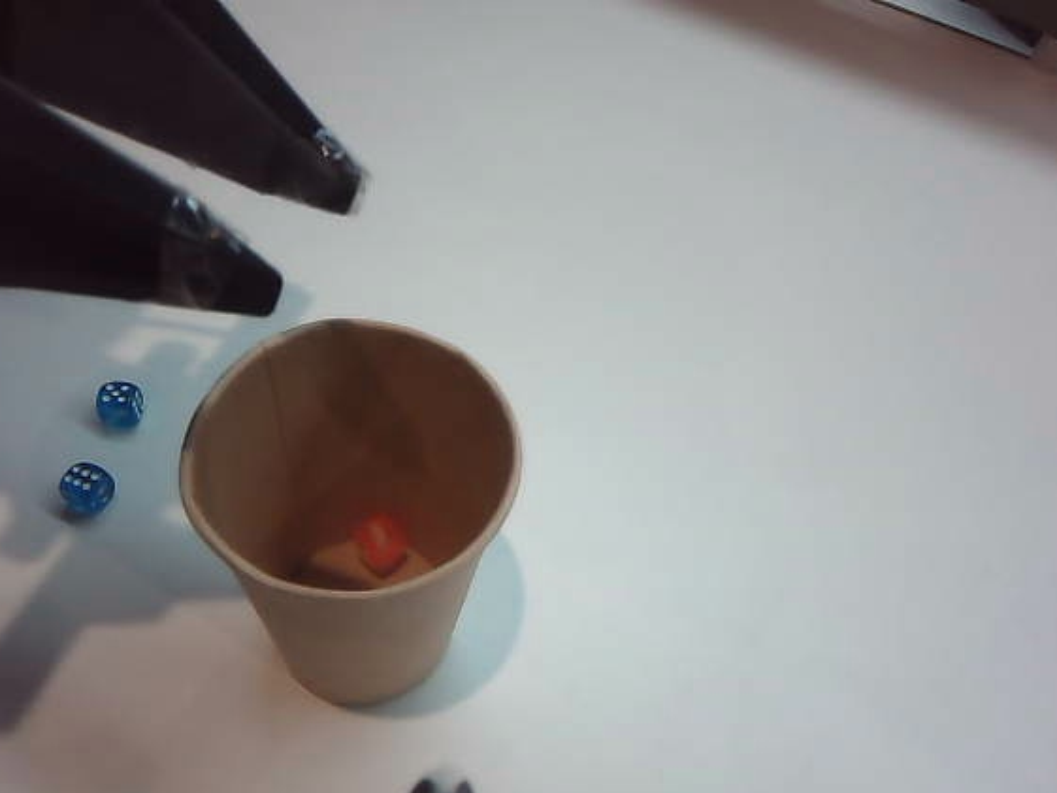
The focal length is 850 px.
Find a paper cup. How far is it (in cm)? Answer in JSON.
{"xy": [343, 422], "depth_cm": 23.7}
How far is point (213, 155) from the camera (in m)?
0.161
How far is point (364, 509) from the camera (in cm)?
26.9
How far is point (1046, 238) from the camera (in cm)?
43.5
